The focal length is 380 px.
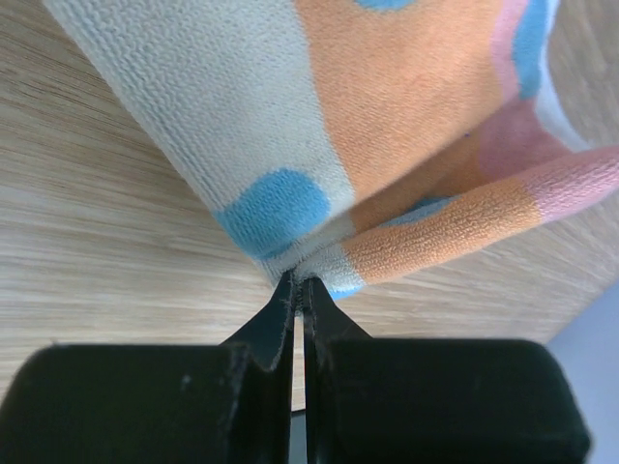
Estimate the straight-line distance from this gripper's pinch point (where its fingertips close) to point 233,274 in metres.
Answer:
0.028

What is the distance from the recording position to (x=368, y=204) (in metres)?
0.151

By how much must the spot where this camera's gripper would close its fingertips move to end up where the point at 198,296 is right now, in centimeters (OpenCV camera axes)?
(-4.1, 0.7, 0.2)

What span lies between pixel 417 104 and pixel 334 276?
0.223ft

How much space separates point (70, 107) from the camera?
8.9 centimetres

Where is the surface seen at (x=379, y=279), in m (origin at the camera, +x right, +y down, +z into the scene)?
(0.026, 0.017, 0.144)

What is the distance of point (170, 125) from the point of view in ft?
0.332

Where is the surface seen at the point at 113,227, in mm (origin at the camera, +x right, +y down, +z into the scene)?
(-60, -2, 114)

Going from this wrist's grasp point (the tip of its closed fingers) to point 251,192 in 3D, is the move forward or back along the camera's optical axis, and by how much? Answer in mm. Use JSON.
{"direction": "back", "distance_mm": 28}

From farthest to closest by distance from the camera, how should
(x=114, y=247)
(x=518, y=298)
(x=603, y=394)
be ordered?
(x=603, y=394) > (x=518, y=298) > (x=114, y=247)

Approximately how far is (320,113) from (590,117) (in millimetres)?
189

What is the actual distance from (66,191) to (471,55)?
0.134 meters

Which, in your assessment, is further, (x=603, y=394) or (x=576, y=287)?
(x=603, y=394)

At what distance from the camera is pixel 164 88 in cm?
9.5

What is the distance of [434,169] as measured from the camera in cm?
15.6

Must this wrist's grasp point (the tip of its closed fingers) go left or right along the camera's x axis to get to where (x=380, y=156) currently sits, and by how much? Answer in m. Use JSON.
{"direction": "right", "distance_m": 0.029}

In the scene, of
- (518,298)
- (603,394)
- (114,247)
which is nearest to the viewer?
(114,247)

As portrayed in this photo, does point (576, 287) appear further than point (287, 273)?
Yes

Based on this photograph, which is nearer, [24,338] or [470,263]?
[24,338]

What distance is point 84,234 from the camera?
0.364 ft

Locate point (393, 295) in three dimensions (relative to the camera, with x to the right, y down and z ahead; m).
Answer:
(0.051, 0.038, 0.236)

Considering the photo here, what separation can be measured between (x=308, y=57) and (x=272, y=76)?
12mm

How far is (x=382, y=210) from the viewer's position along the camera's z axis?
15.2 centimetres

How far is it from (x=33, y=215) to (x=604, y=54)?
24.7 centimetres

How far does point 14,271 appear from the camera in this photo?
10.7 cm

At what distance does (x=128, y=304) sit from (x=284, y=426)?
0.097 metres

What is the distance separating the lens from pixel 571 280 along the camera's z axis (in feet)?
1.473
